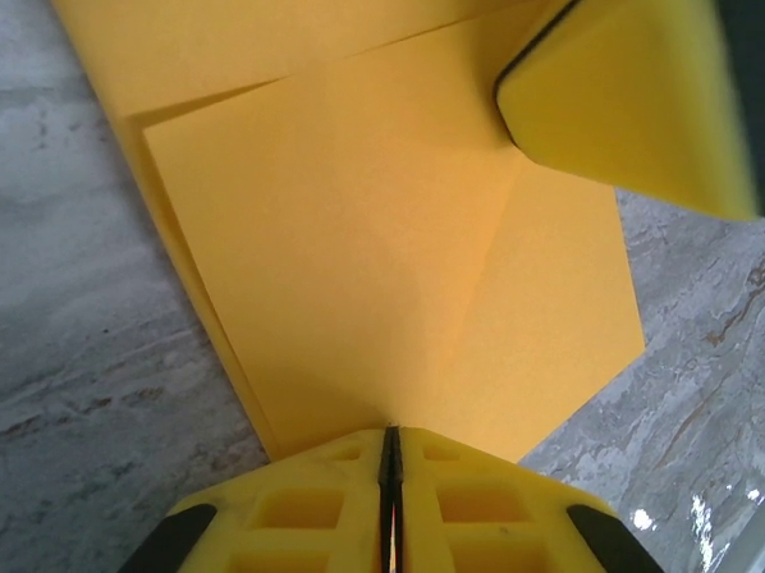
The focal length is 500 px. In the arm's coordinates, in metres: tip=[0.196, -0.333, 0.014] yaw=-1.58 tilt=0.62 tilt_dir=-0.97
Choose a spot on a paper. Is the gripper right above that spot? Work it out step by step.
Paper: pixel (333, 202)
Going straight down, the gripper lands at: (384, 450)
Offset right in the image ≈ -0.011 m
Offset up in the image ≈ 0.047 m
Image right, in the arm's axes = (cos(yaw), sin(yaw)) = (cos(-1.58), sin(-1.58)) = (-0.009, -1.000)
Image up, in the arm's axes = (-sin(yaw), cos(yaw)) = (1.000, -0.009)
Move = offset right * image right + offset up * image up = -0.011 * (-0.009, -1.000) + 0.047 * (1.000, -0.009) = (0.047, 0.011) m
New position = tip + move = (0.196, -0.333) + (0.047, 0.011) = (0.243, -0.322) m
Length of the move = sqrt(0.047^2 + 0.011^2) = 0.048 m
Lined up (within 0.02 m)? 0.048 >= 0.02, so no
